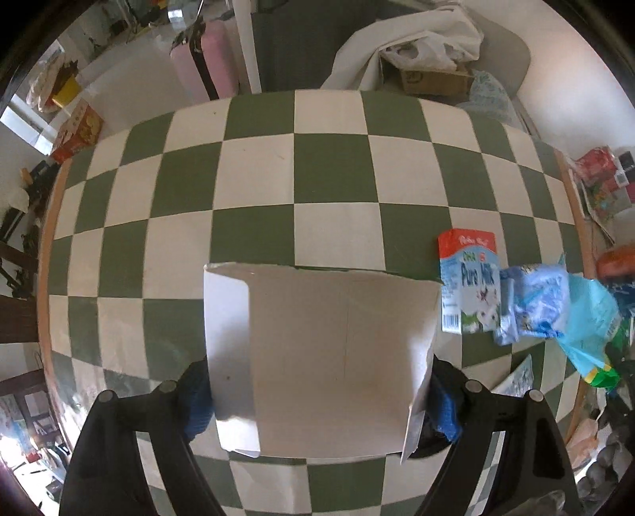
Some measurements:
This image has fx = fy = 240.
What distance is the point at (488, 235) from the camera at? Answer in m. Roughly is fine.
0.19 m.

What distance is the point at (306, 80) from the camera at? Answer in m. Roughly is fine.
0.71 m.

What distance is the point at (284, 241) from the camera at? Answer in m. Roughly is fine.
0.20 m.

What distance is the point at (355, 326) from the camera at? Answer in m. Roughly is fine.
0.08 m.

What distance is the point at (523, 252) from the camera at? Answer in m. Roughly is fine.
0.22 m.

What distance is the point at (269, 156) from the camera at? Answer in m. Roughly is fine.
0.22 m.

